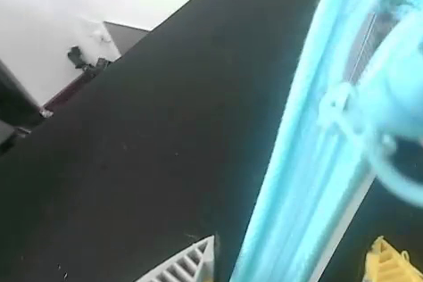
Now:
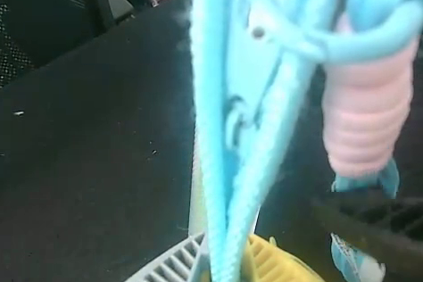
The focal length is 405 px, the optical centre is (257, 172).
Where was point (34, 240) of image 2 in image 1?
out of view
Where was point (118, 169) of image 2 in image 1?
out of view
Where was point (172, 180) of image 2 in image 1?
out of view
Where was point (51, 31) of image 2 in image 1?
out of view
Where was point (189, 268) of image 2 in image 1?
on the gripper
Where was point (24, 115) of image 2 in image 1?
out of view
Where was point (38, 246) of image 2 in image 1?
out of view
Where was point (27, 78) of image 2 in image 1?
out of view
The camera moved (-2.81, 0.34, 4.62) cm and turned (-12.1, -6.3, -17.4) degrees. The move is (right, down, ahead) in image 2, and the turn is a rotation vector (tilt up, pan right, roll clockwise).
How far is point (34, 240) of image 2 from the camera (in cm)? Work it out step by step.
In image 1: out of view, so can't triangulate
Estimated depth: about 30.4 cm
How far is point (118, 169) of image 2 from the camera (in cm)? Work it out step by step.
In image 1: out of view, so can't triangulate
Estimated depth: about 32.4 cm
